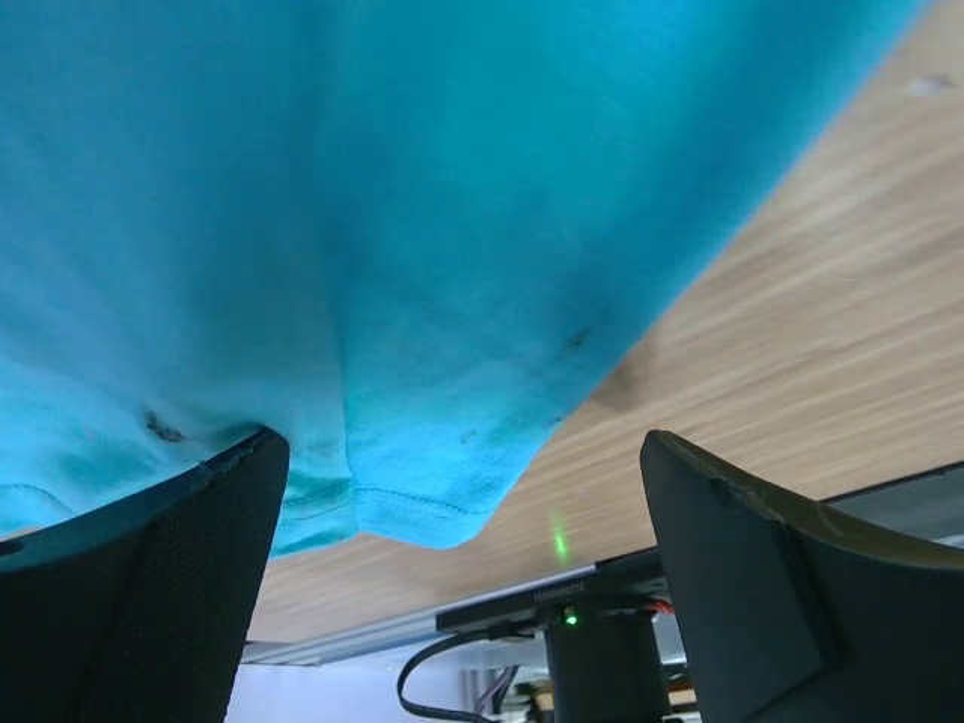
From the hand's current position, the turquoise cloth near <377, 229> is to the left.
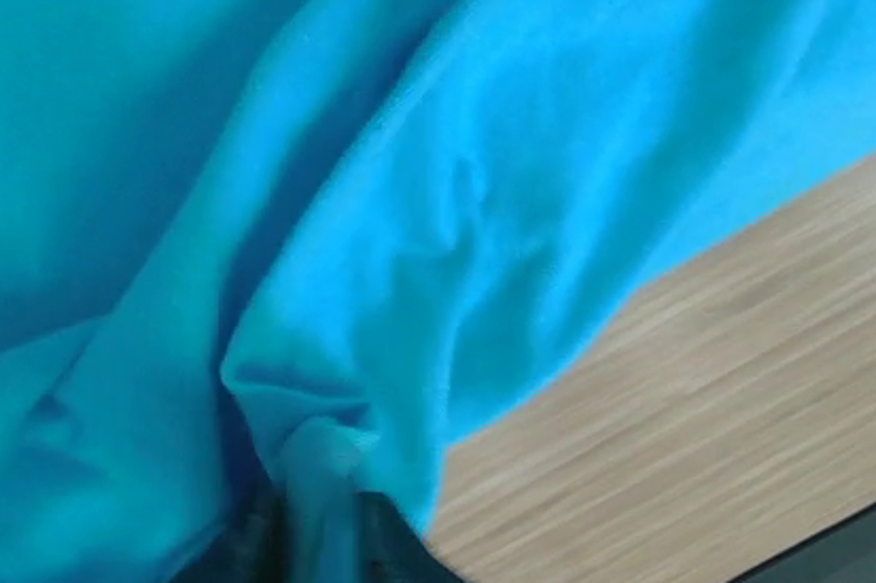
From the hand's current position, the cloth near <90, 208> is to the left.
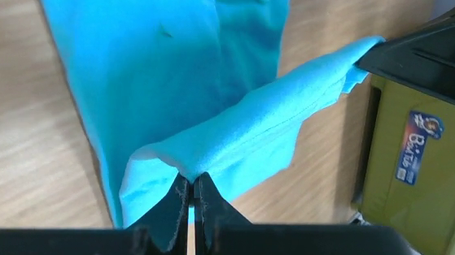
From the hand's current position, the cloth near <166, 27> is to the left.
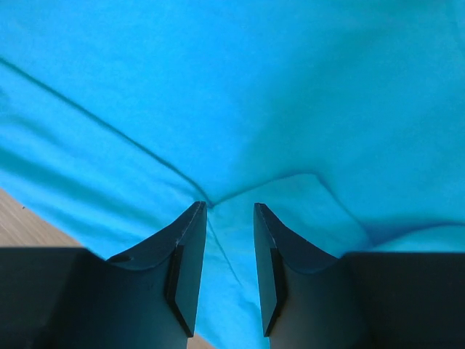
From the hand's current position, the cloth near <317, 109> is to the right.
